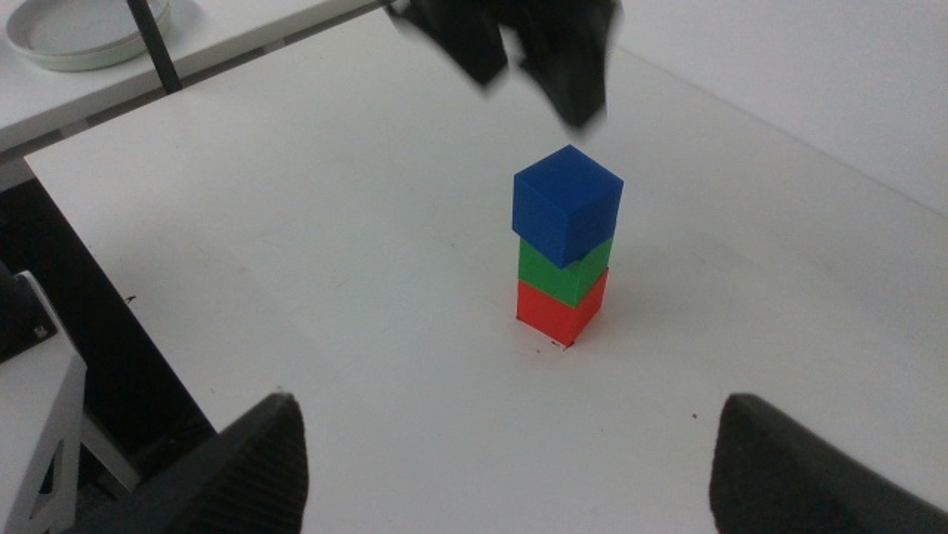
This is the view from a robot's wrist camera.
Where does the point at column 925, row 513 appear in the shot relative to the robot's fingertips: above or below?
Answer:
below
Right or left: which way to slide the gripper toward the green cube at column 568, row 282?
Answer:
right
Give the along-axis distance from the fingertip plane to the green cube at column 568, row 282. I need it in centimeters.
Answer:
33.6 centimeters
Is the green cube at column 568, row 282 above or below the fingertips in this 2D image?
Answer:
above
